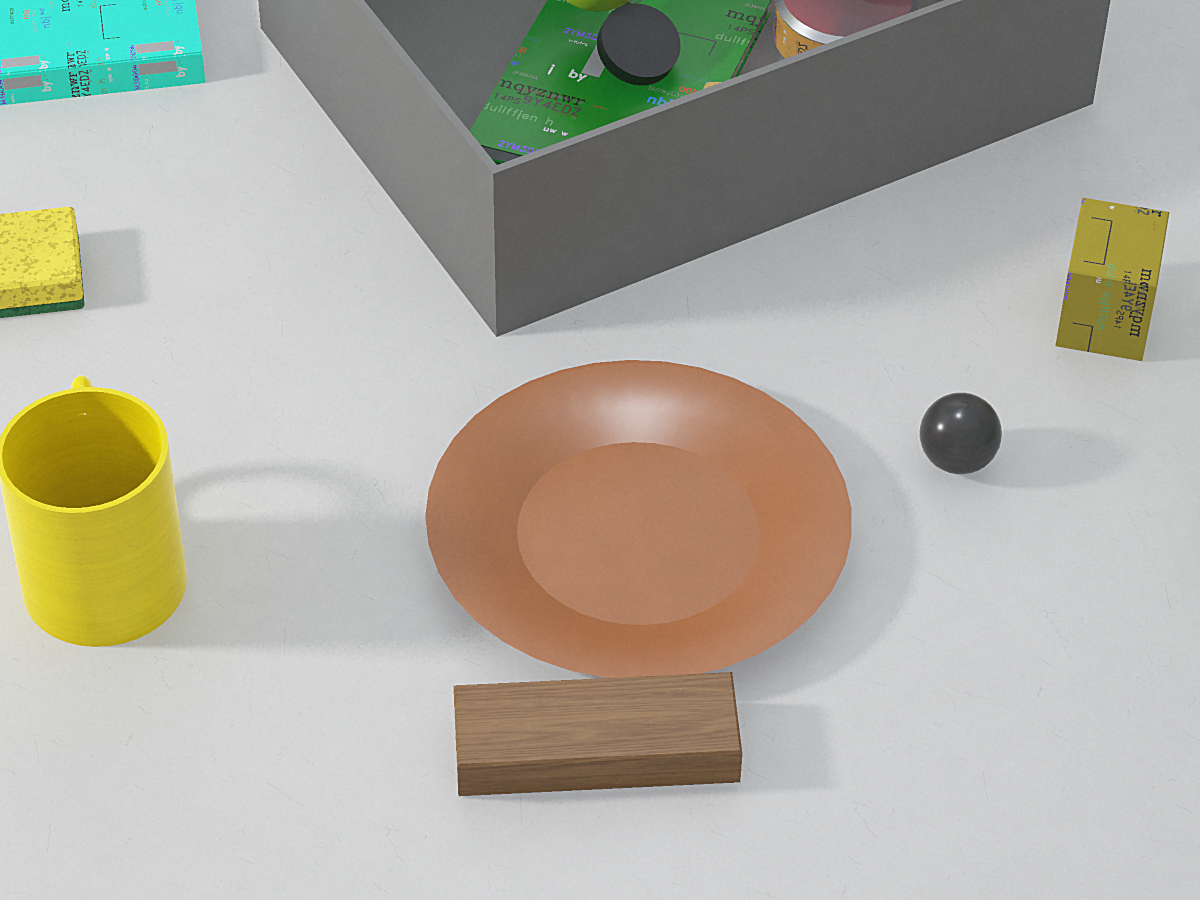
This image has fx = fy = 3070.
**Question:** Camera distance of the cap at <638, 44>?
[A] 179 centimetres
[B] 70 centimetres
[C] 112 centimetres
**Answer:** [A]

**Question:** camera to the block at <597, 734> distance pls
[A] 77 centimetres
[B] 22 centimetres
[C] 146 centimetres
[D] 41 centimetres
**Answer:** [C]

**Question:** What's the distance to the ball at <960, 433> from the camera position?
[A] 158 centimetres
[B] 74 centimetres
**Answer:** [A]

